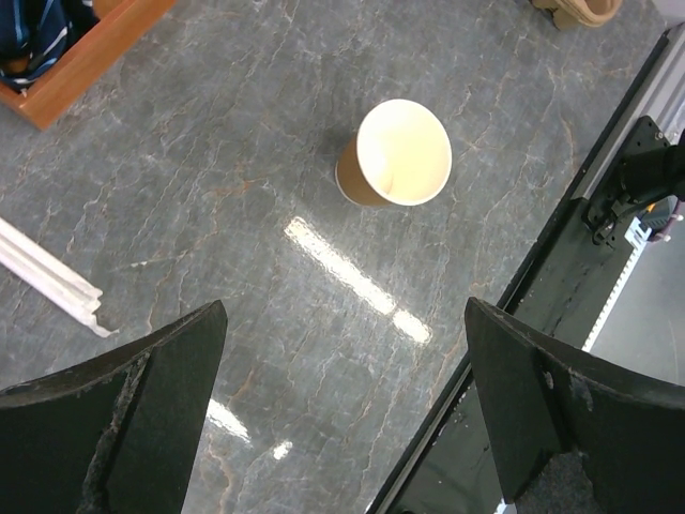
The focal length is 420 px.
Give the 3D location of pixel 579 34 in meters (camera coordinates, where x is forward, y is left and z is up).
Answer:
(0.558, -0.310, 0.301)

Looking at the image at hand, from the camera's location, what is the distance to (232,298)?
380 millimetres

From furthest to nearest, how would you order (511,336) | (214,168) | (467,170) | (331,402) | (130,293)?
(467,170) > (331,402) > (214,168) > (130,293) > (511,336)

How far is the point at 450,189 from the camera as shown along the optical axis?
0.47m

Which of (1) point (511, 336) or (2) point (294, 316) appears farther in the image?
(2) point (294, 316)

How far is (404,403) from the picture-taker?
0.44 m

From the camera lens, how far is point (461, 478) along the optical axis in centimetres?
45.7

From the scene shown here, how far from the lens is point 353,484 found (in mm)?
415

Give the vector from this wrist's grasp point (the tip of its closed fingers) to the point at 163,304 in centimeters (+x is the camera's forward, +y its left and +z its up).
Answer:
(21.0, 15.8, -2.1)

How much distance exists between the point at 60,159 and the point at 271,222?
0.18 meters

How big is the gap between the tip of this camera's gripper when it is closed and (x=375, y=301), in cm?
28.5

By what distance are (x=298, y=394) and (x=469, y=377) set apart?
0.648 ft

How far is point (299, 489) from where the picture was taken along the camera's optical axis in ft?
1.30

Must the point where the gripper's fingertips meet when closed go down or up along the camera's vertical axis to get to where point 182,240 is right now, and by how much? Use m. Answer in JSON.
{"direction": "up", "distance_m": 0.034}

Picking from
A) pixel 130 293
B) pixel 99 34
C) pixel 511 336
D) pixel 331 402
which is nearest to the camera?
pixel 511 336

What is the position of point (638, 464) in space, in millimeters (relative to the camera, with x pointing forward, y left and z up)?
(62, -43, -30)

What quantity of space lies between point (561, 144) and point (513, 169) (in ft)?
0.30

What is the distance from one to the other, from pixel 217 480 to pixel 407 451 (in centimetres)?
19.0

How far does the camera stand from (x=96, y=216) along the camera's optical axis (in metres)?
0.34

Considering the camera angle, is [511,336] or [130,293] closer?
[511,336]

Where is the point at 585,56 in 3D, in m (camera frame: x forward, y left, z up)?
(0.561, -0.321, 0.273)

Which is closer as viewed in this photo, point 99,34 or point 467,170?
point 99,34

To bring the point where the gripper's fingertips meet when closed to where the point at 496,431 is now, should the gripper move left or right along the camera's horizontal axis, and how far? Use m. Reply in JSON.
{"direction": "right", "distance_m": 0.044}

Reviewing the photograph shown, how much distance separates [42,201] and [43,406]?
0.34 m

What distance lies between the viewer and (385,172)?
17.35 inches

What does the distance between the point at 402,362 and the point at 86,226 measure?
0.32m

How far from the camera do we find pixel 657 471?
2.32 inches
